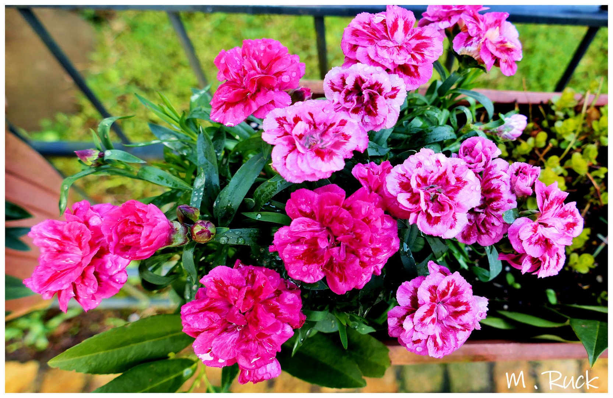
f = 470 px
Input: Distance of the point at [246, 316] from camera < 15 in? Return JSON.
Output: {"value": true}
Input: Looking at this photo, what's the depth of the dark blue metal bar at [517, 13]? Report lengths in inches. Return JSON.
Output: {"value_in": 11.0}
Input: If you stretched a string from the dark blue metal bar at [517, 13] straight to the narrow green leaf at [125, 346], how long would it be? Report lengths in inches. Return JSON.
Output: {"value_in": 11.5}
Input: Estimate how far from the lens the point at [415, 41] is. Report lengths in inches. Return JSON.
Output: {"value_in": 7.9}
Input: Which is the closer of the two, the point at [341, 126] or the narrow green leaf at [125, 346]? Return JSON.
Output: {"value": "point at [341, 126]"}
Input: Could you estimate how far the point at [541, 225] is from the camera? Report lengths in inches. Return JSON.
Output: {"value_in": 7.5}
